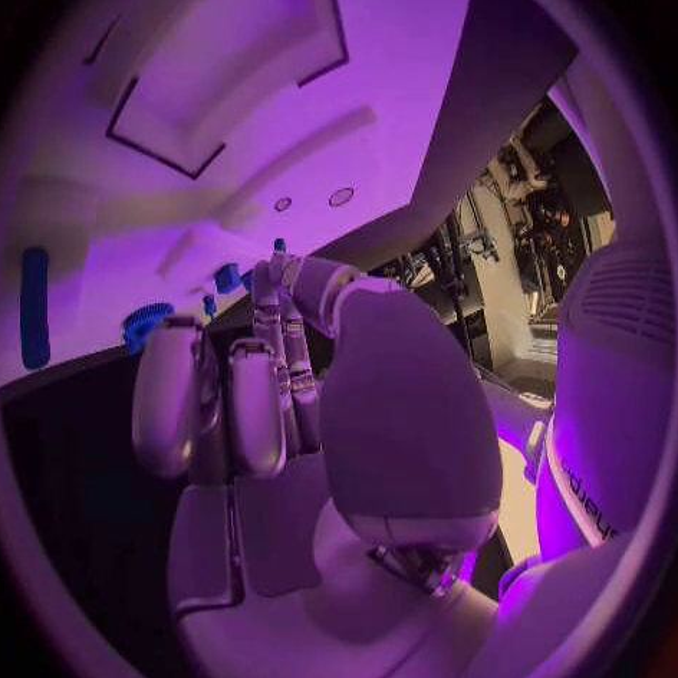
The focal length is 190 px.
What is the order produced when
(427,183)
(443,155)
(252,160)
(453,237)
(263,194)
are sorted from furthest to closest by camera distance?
(453,237), (427,183), (443,155), (263,194), (252,160)

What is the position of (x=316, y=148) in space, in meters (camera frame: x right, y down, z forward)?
(-0.012, -0.084, 0.086)

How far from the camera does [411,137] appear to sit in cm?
10.5

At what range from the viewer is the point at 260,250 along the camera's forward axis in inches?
6.66

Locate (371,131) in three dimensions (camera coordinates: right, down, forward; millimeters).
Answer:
(21, -101, 91)

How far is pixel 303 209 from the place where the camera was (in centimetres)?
13.8

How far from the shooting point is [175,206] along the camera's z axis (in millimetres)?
72

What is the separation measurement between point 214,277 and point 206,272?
0.01 m

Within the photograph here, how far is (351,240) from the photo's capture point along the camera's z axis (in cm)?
27.8

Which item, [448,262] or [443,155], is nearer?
[443,155]

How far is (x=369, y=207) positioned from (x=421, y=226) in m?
0.23

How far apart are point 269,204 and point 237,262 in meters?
0.07

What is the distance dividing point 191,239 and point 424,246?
24.80 inches

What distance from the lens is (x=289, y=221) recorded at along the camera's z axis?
14.8 cm

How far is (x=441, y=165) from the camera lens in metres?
0.15

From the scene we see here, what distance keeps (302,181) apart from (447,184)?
208 mm

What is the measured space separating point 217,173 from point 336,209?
0.11 m

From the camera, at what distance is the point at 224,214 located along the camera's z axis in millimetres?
102

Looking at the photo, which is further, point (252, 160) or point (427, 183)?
point (427, 183)

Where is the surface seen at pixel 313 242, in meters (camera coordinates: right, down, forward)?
(-0.030, -0.093, 0.218)

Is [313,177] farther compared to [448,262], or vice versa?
[448,262]

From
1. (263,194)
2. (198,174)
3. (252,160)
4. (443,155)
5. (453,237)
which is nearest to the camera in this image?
(198,174)

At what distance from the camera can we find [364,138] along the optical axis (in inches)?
3.75
